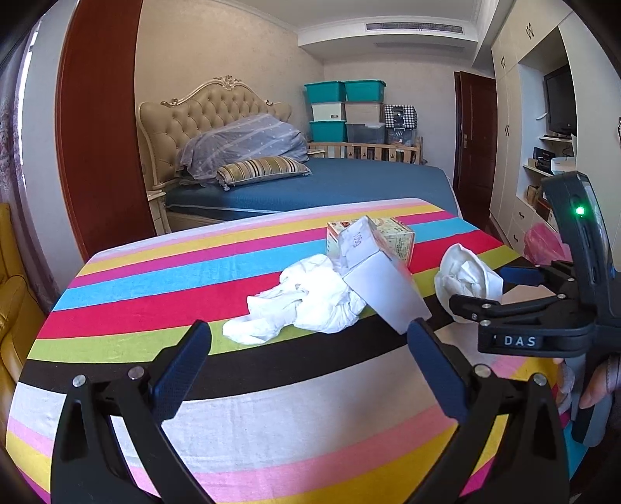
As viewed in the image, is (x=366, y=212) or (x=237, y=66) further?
(x=237, y=66)

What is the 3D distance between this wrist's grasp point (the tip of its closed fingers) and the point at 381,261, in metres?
0.061

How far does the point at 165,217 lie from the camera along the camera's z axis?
4.806ft

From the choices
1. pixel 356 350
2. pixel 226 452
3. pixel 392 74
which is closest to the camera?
pixel 226 452

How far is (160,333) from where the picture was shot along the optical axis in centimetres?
20.2

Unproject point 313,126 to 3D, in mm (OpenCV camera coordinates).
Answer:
(42, -2002, 3338)

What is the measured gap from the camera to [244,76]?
2.095 m

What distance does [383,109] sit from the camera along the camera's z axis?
9.130 feet

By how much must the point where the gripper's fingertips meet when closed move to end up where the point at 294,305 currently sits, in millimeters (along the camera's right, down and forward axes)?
(-12, 5, 57)

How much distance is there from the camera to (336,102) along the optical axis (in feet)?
9.766

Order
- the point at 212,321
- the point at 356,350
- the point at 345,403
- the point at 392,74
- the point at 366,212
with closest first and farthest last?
1. the point at 345,403
2. the point at 356,350
3. the point at 212,321
4. the point at 366,212
5. the point at 392,74

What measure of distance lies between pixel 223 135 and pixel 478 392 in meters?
1.922

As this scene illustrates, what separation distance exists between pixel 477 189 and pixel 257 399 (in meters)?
4.139

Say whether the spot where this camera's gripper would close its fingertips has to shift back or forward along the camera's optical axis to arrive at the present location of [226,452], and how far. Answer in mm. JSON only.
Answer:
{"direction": "back", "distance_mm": 21}

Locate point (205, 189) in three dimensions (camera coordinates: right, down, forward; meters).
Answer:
(-0.688, -0.431, 1.426)

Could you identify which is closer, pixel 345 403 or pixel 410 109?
pixel 345 403

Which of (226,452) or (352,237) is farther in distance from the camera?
(352,237)

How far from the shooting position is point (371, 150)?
309.8 cm

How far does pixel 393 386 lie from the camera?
152 mm

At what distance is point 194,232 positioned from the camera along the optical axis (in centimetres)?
42.9

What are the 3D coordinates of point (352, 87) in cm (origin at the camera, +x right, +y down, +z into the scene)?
(60.3, -240.4, 276.0)

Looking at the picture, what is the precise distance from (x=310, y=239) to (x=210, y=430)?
0.297 metres

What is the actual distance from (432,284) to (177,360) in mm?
268

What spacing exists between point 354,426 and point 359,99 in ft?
11.858

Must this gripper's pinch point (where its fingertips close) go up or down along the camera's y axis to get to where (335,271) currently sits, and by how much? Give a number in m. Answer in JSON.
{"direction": "up", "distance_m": 0.022}

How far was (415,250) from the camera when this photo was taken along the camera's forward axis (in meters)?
0.329

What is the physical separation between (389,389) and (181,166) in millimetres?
1835
